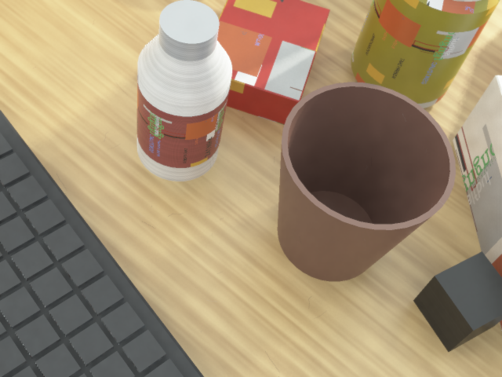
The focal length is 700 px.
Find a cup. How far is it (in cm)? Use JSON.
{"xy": [358, 177], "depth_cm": 42.4}
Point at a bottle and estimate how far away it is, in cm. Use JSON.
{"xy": [182, 93], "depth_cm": 36.4}
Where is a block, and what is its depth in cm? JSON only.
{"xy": [463, 301], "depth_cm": 37.6}
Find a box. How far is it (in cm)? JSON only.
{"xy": [270, 53], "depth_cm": 46.0}
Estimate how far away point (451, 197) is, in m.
0.454
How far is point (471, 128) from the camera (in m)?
0.452
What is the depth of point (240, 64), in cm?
45.1
